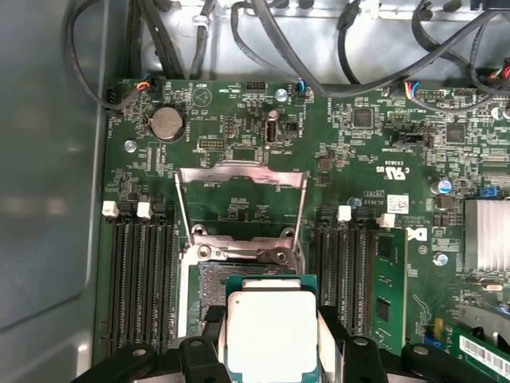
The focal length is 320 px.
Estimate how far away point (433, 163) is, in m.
0.195
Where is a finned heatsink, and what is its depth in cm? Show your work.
Position in the image: (486, 232)
Edges: (486, 200), (486, 270)
Size in pixels = 270 - 200 = 70 px
Actual size ≈ 4.0 cm
Depth = focal length × actual size / size in pixels = 320 × 4.0 / 70 = 18.3 cm
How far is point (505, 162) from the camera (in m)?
0.194
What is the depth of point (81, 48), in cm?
17.5
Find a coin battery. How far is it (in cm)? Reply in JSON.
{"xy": [167, 122], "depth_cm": 19.4}
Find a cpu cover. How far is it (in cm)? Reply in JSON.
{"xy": [240, 175], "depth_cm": 19.8}
